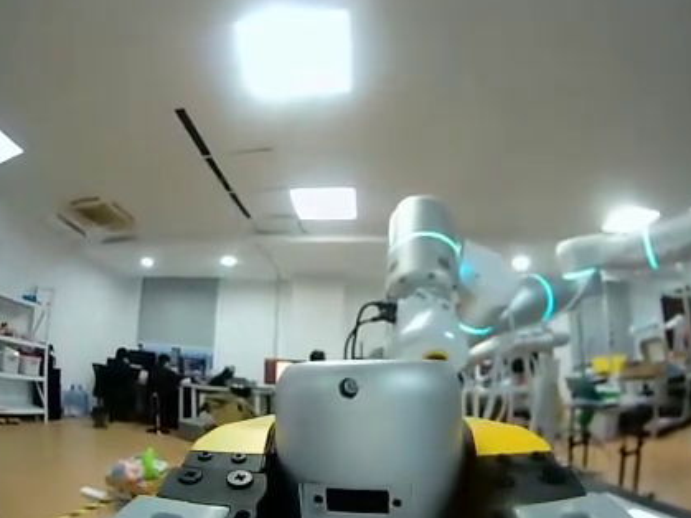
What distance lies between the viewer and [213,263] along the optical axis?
4.78 meters

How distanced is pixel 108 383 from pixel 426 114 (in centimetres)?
525.4

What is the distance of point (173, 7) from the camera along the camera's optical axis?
4.231ft

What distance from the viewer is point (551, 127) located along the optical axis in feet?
6.82

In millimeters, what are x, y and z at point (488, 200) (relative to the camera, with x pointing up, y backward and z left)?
(583, -3176, -1388)

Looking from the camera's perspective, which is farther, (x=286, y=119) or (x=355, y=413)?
(x=286, y=119)

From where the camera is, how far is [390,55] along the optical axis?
1.70 m

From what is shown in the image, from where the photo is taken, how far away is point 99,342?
4.22 metres

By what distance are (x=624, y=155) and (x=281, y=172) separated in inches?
116.84

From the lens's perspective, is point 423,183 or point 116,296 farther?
point 116,296

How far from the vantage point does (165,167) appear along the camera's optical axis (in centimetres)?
270.2

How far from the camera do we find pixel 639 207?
287.4 centimetres

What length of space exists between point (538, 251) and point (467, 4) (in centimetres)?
372.1

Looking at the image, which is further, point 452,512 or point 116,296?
point 116,296

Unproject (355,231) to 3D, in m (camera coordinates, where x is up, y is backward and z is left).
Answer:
(0.316, -4.059, -0.113)

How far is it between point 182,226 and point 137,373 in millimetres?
2398

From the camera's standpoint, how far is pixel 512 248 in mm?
4185

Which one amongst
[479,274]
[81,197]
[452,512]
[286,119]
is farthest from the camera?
[81,197]

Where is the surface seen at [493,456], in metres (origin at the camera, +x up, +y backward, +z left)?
(-0.049, -0.071, -0.036)

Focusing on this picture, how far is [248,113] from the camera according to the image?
2163 millimetres

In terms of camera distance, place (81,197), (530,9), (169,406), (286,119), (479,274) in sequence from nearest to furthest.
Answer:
(479,274) < (530,9) < (286,119) < (81,197) < (169,406)

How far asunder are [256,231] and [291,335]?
1589 millimetres

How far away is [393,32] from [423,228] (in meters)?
1.58
